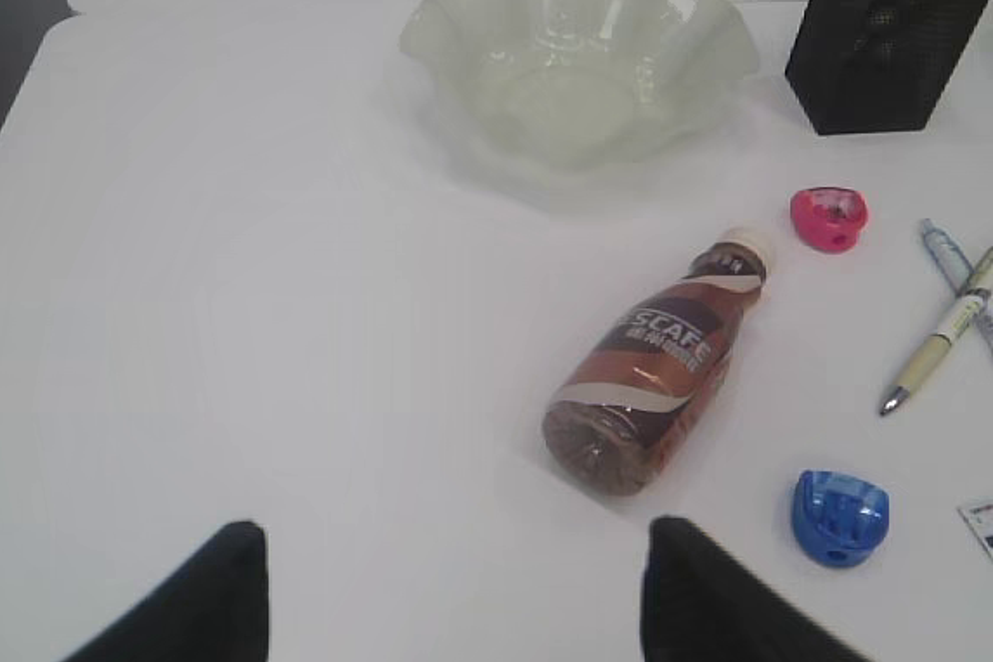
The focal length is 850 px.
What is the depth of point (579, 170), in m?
0.542
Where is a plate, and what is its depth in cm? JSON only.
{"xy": [577, 73], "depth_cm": 60.3}
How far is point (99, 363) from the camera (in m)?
0.452
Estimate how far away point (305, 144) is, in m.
0.561
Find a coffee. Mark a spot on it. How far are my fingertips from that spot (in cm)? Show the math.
Where the fingertips would meet: pixel (455, 580), depth ≈ 12.0 cm
Coffee: pixel (655, 383), depth ≈ 36.7 cm
Ahead = object depth - fingertip depth = 36.7 - 12.0 = 24.7 cm
Right of the fingertips ≈ 9.1 cm
Down from the fingertips ≈ -2.0 cm
Straight-line distance = √(ahead² + right² + down²) = √(24.7² + 9.1² + (-2.0)²) = 26.4 cm
